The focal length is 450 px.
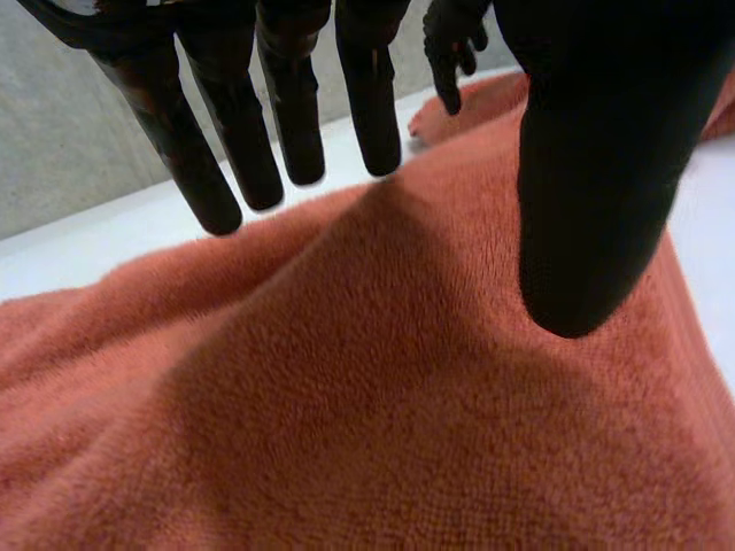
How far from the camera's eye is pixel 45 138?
1.915 feet

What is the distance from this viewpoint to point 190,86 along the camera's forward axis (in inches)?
25.55

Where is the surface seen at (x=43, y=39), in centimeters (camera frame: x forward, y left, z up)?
(55.6, 40.5, 29.9)

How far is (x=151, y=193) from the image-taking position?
0.623 meters

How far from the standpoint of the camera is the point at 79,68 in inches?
22.90

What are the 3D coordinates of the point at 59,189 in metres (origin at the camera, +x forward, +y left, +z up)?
(0.606, 0.420, 0.121)

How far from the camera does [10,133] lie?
0.565 metres

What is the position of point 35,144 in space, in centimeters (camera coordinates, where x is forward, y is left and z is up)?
(58.0, 43.3, 17.6)

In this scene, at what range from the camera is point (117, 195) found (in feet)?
2.099

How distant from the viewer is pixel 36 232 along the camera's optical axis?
0.578m

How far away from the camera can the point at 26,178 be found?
0.586 meters

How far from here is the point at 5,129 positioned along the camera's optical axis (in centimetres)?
56.1
